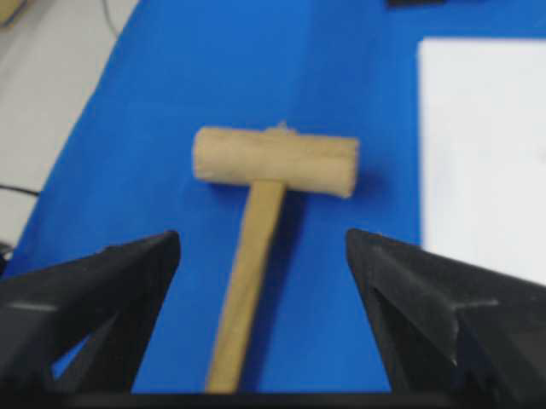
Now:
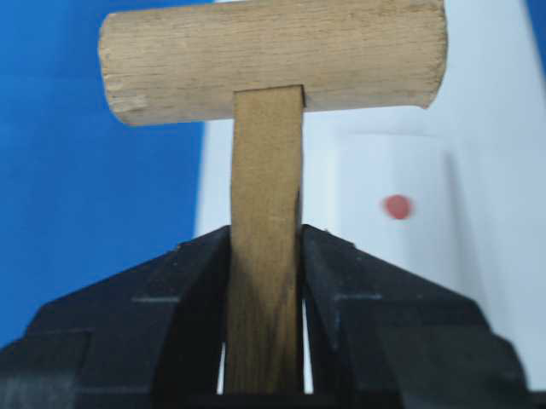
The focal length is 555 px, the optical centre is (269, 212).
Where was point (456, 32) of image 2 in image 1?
out of view
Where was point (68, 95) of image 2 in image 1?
[312, 109]
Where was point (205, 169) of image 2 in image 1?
[427, 168]
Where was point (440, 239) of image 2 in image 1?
out of view
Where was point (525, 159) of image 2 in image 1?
out of view
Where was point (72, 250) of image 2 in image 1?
[317, 221]
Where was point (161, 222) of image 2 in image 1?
[391, 206]
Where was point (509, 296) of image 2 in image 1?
out of view
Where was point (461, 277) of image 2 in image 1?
out of view
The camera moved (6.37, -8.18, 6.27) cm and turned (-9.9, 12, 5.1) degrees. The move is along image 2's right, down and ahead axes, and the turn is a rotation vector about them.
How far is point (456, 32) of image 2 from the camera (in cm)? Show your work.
Same point in image 1: out of view, so can't triangulate
Depth ≈ 39.0 cm
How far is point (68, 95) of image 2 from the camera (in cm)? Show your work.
Same point in image 1: (312, 109)
Lens distortion: small
Without the rotation = (312, 109) rotated by (9.9, -12, -5.1) degrees = (180, 6)
Shift in x = 180 - 68 = 112 px
Pixels from centre = 180 - 269 = -89 px
Depth = (focal length * move right - pixels from centre * move ahead) / shift = (555 * 6.37 - (-89) * 6.27) / 112 = (3535.35 - (-558.03)) / 112 = 4093.38 / 112 = 36.5 cm
